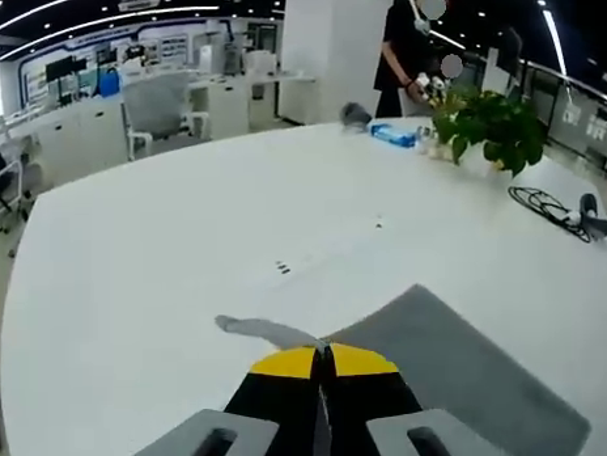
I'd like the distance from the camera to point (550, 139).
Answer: It's about 3965 mm away.
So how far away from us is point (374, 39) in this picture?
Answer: I'd estimate 2822 mm.
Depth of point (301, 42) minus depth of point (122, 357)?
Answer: It's 2726 mm deeper.
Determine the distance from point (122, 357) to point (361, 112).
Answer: Approximately 1040 mm.
